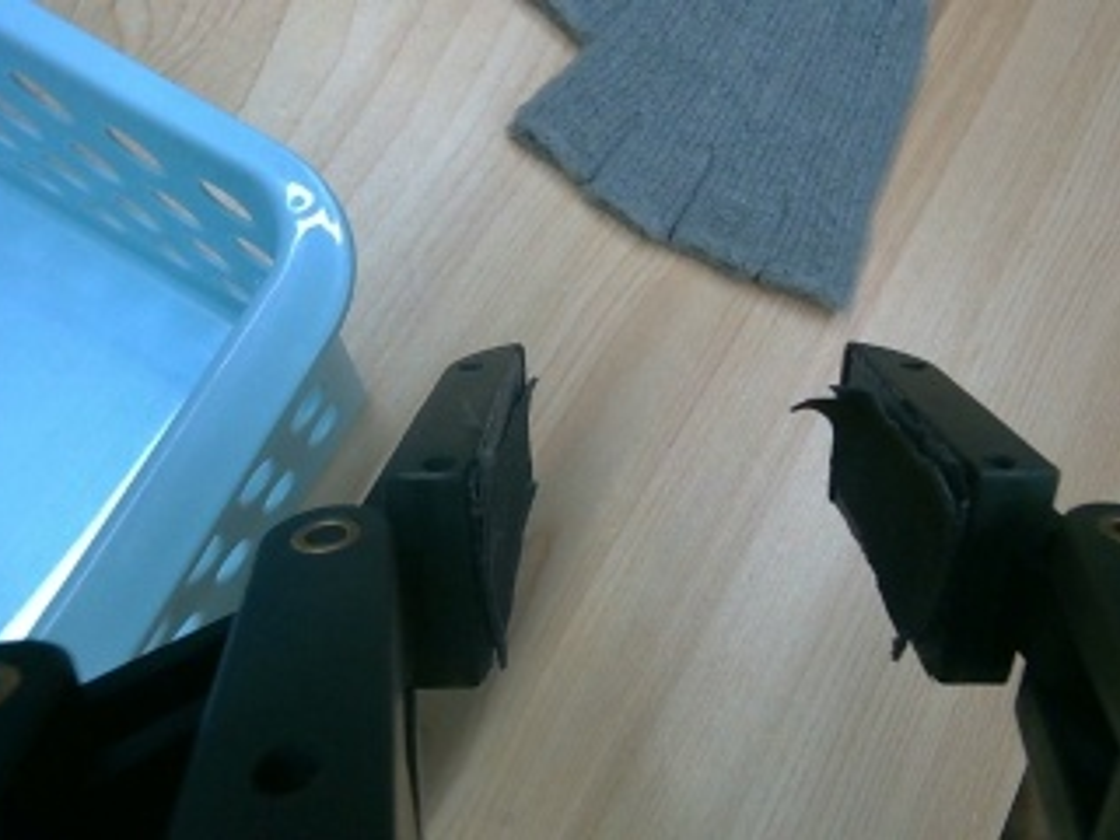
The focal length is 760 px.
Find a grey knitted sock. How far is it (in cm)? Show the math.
Location: (719, 117)
Opposite edges: (576, 63), (888, 157)
Span in the image = √((888 - 576)² + (157 - 63)²) = 326 px
True span ≈ 8.8 cm
Depth = focal length × true span / span in the image = 760 × 8.8 / 326 = 20.5 cm
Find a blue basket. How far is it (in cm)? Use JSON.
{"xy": [124, 386], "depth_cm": 16.3}
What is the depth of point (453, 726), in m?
0.160
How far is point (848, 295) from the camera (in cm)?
19.6
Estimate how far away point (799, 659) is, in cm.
17.6
